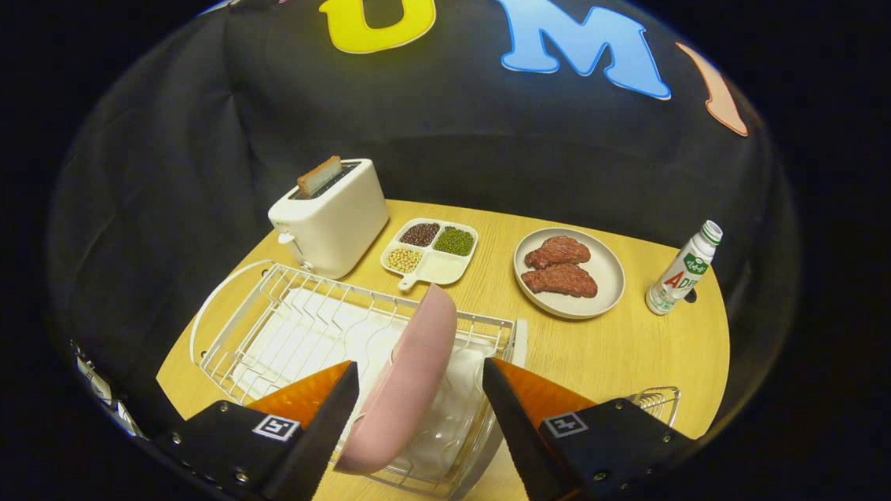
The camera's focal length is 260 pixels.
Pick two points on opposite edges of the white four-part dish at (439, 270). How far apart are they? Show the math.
Actual span: about 17.5 cm
Edge pixels: (380, 258), (476, 246)
Apparent span = sqrt((476 - 380)^2 + (258 - 246)^2) = 97 px
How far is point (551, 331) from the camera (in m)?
0.320
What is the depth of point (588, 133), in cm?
36.8
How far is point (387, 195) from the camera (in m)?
0.662
